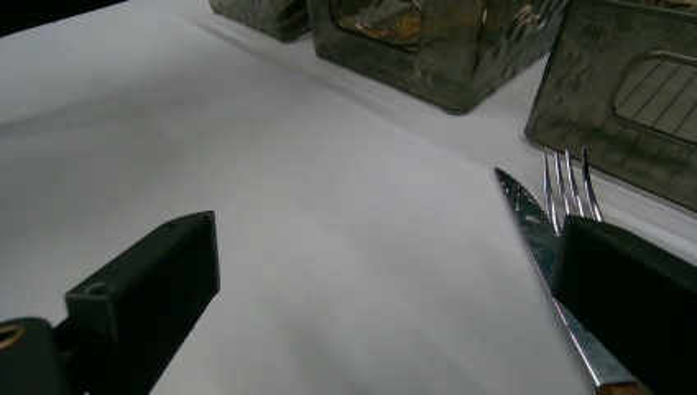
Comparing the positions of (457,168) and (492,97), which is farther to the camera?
(492,97)

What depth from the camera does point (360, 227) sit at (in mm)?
173

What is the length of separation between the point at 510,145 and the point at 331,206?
108mm

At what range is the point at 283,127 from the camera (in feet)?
0.78

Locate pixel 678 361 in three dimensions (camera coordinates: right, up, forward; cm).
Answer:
(5.7, -2.8, 6.2)

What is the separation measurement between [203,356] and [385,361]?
0.232 ft

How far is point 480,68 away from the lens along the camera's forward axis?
20.9cm

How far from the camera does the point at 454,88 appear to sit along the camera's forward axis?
21.5 centimetres

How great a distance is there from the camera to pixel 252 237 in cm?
17.6

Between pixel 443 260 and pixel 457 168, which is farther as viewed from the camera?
pixel 457 168

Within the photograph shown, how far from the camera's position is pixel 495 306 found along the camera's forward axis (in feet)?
0.46

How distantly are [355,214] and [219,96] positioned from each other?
166mm

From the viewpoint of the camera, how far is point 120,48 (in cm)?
36.4

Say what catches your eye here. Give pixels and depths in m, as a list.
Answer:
- knife [533,231]: 0.160 m
- fork [566,185]: 0.179 m

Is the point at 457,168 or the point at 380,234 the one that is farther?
the point at 457,168

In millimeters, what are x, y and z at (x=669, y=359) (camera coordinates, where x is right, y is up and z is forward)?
(57, -29, 63)

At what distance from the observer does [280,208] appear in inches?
7.40

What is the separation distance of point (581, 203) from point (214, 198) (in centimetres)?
18.7
